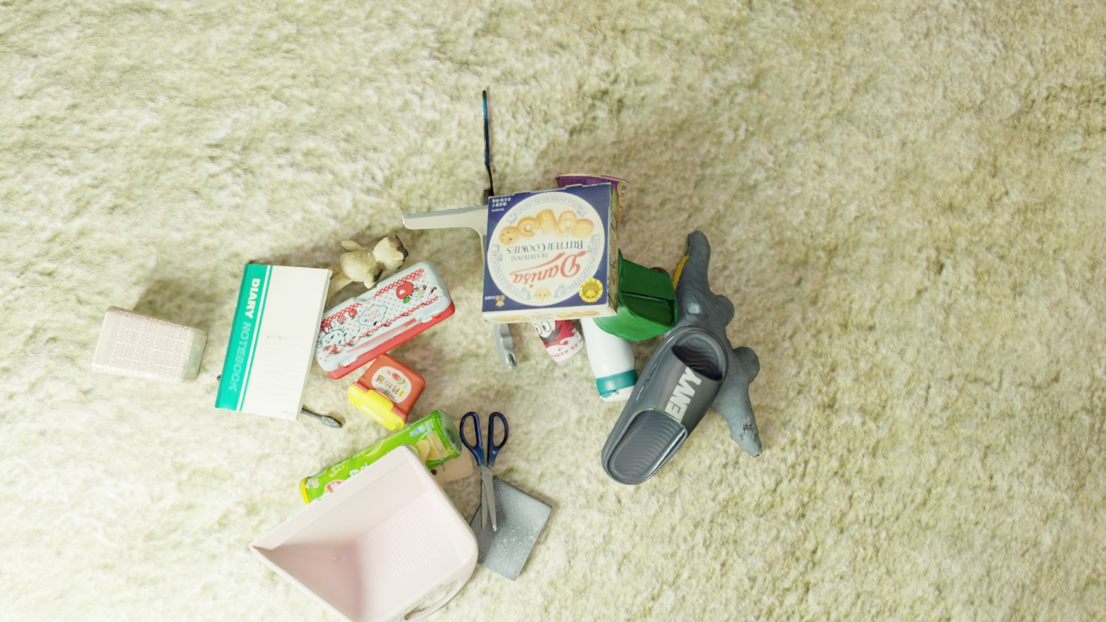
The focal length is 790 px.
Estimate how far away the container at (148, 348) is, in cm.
106.9
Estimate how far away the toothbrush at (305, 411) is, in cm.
111.8
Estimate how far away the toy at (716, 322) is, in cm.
118.3
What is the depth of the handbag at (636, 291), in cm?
113.4
